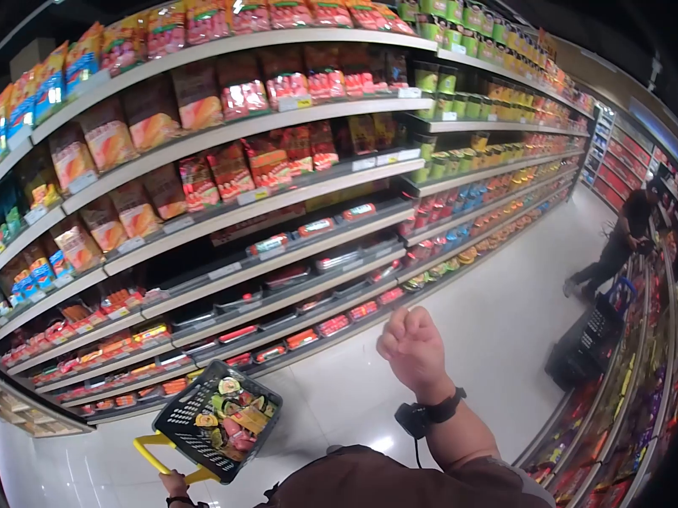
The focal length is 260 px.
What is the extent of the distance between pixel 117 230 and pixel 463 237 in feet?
6.046

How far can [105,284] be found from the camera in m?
0.618

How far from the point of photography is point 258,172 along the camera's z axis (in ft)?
2.288

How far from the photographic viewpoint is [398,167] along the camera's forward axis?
34.80 inches

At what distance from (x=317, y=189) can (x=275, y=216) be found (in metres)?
0.276

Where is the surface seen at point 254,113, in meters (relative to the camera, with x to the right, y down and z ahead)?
(-0.204, -0.354, 0.560)

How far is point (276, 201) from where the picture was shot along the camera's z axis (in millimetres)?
724

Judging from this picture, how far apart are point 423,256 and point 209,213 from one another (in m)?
1.183

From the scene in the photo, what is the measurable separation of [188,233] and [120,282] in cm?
36.1

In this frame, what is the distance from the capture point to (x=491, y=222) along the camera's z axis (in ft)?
5.735

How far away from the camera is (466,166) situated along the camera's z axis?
1.153m

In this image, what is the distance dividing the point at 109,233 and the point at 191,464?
2.593 feet

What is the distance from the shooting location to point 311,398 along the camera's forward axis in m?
1.301

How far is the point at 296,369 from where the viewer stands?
139.1 centimetres

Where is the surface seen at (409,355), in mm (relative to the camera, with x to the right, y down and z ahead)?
(92, 129, 308)

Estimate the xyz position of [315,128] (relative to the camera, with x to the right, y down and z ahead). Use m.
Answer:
(-0.071, -0.409, 0.775)

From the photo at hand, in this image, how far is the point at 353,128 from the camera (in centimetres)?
87.8
